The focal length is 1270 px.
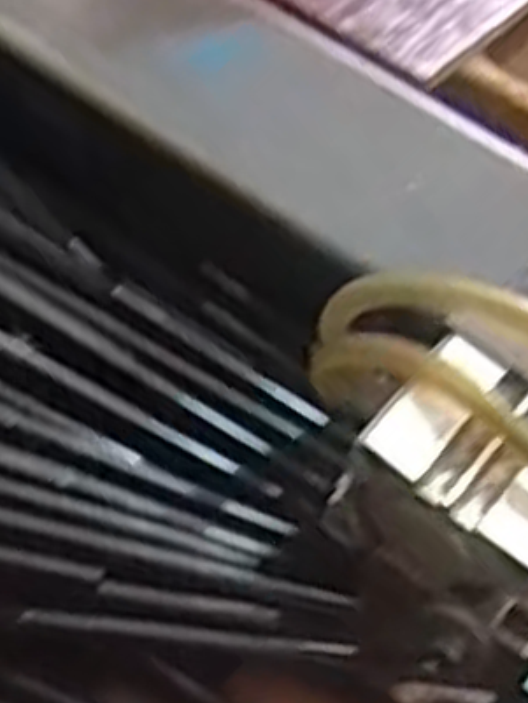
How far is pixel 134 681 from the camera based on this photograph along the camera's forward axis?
40.9 cm

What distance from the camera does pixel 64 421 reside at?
0.418 m

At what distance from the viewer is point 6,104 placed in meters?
0.500

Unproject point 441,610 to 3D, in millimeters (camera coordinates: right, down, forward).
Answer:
(44, 65, 315)

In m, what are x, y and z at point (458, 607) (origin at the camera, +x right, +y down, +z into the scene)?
(0.048, 0.064, 0.314)

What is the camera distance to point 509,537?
0.289 metres

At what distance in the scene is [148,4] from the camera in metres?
0.467

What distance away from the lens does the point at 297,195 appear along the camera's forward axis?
42.1 cm

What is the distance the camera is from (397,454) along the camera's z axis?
0.296m

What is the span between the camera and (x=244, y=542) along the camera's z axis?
0.411 m

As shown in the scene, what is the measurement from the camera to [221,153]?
42.8 cm

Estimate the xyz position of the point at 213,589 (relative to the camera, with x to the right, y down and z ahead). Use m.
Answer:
(-0.016, 0.075, 0.396)
